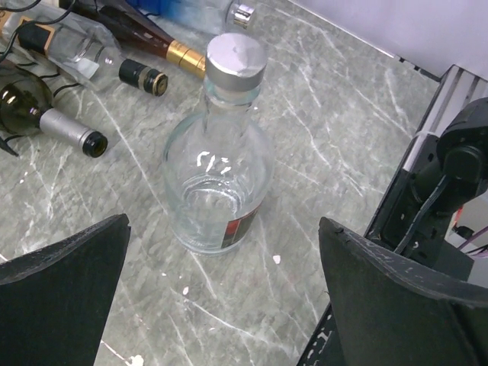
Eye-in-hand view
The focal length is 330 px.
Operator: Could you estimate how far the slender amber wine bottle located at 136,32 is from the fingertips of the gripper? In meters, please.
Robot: about 0.390m
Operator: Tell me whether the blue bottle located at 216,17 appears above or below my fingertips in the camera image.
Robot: above
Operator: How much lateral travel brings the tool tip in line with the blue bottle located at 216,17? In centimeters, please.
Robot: 2.8cm to the left
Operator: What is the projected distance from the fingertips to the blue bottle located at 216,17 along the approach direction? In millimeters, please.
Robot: about 415mm
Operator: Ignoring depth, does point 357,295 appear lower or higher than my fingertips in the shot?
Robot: lower
